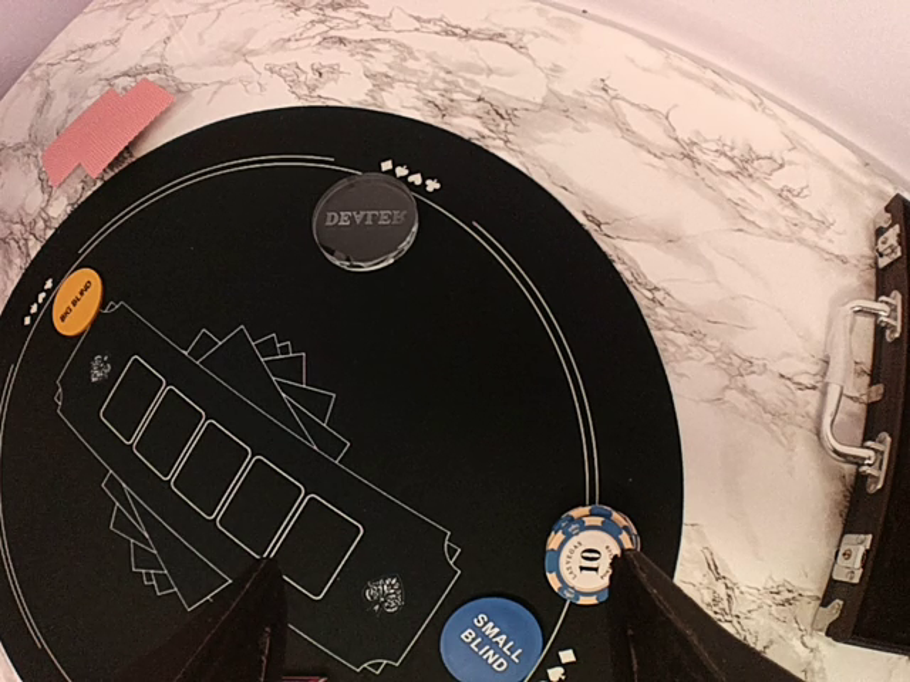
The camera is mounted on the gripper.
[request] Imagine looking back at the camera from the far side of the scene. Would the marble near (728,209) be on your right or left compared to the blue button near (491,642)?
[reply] left
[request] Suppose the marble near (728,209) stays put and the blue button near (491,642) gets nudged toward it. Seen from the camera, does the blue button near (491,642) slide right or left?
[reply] right
